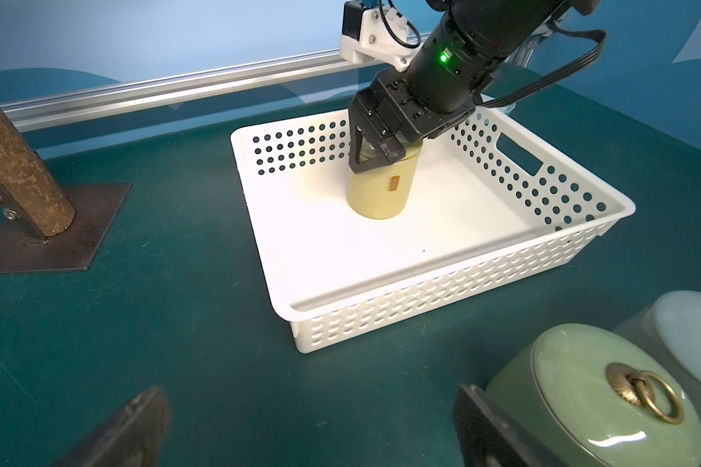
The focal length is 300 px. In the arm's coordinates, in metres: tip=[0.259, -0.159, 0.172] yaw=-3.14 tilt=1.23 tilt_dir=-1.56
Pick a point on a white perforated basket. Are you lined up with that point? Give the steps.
White perforated basket: at (422, 304)
Spot straight below the gripper: below the picture
Offset right in the picture ≈ 0.099 m
Offset up in the picture ≈ 0.110 m
Picture right, in the arm's axes = (cos(yaw), sin(yaw)) = (cos(-3.14), sin(-3.14)) = (-1.000, -0.002)
Picture up, in the arm's axes = (-sin(yaw), cos(yaw)) = (0.002, -1.000)
Move = offset right * picture right + offset up * picture up = 0.099 * (-1.000, -0.002) + 0.110 * (0.002, -1.000) = (-0.099, -0.110) m
Goal = tip + move = (0.259, -0.159) + (-0.099, -0.110) = (0.160, -0.269) m
Distance to move = sqrt((-0.099)^2 + (-0.110)^2) = 0.148 m
Lined up (within 0.02 m)? 0.148 >= 0.02, so no
